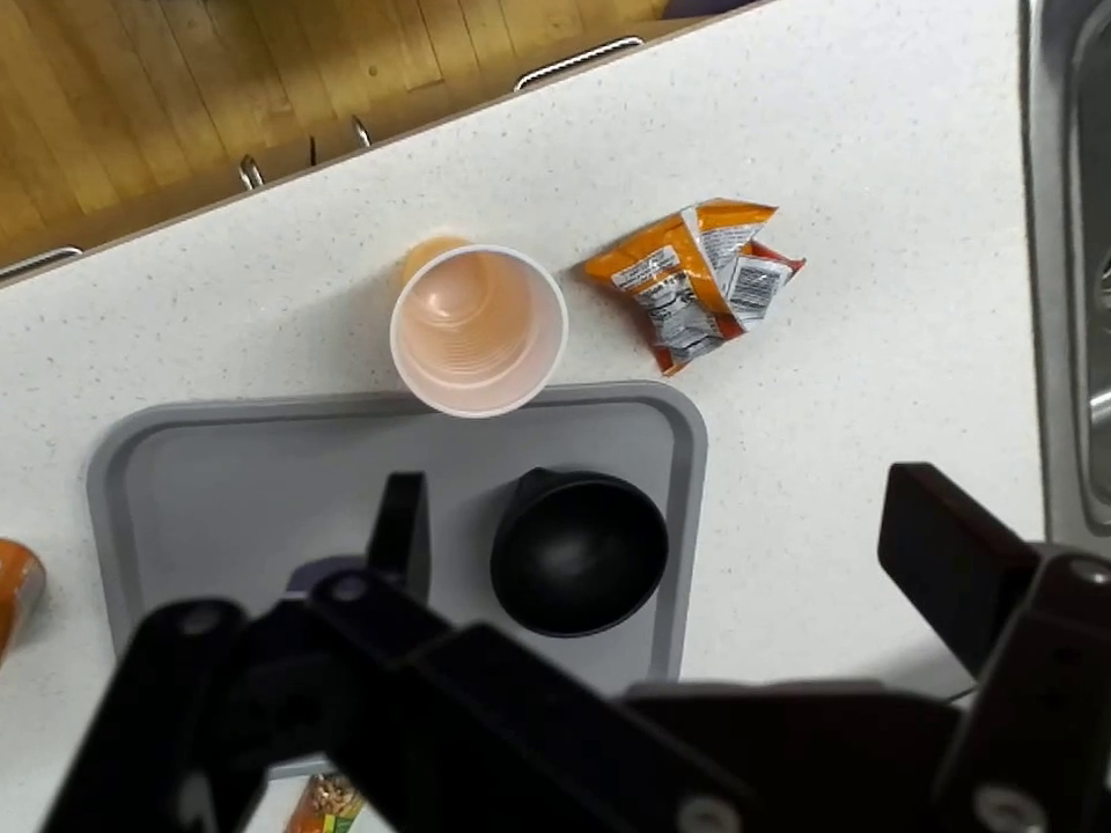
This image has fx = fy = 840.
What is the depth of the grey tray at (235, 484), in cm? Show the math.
Actual span ≈ 41.3 cm
Edge pixels: (100, 562), (695, 534)
Span in the image = √((695 − 100)² + (562 − 534)²) = 596 px
Depth = focal length × actual span / span in the image = 840 × 41.3 / 596 = 58.2 cm
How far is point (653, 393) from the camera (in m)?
0.580
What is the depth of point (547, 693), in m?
0.085
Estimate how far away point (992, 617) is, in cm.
12.5
